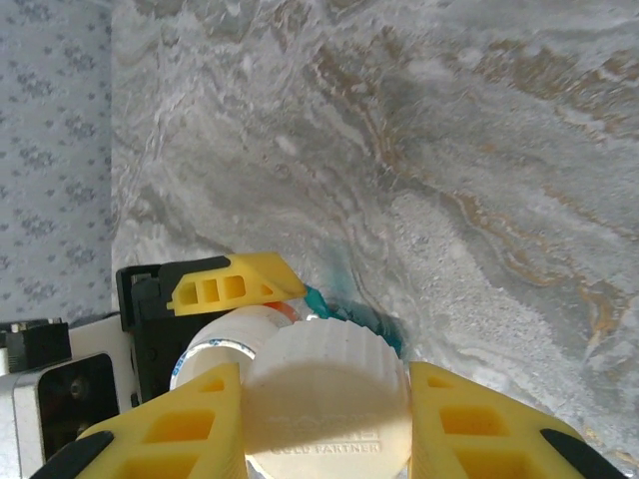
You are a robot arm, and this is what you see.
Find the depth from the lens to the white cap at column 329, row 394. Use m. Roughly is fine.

0.08 m.

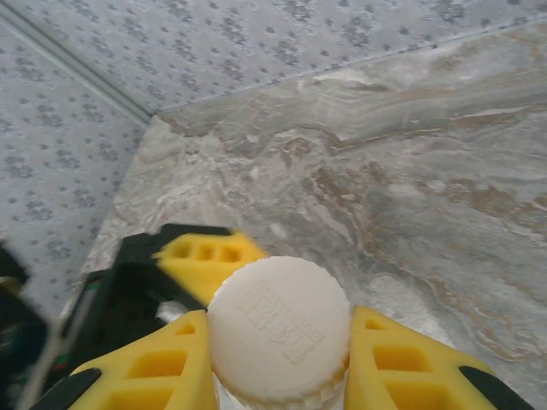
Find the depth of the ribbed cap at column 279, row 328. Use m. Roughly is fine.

0.08 m.

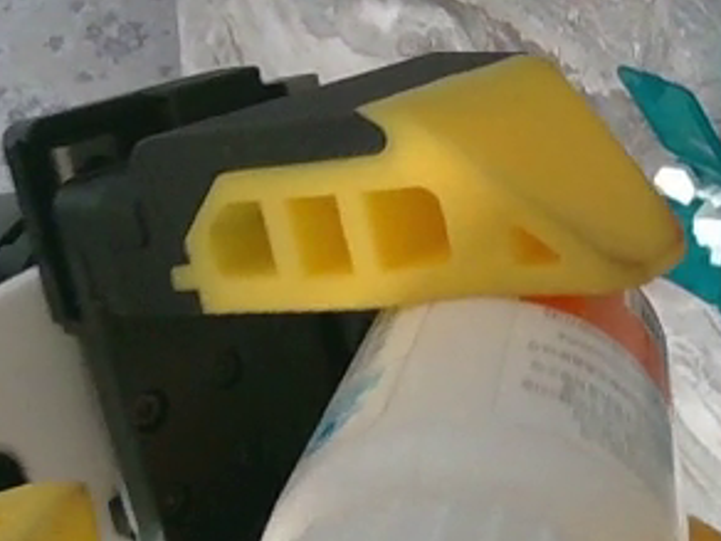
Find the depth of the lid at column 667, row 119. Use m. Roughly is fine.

0.26 m.

